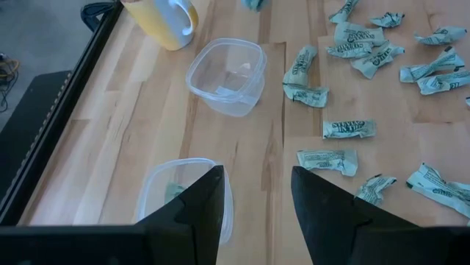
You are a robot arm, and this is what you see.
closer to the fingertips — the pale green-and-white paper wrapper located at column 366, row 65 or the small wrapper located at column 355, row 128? the small wrapper
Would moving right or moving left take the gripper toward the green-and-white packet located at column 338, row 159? right
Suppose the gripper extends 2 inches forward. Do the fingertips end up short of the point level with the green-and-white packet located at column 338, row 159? yes
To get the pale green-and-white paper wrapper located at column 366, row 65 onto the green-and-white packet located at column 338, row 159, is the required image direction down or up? down
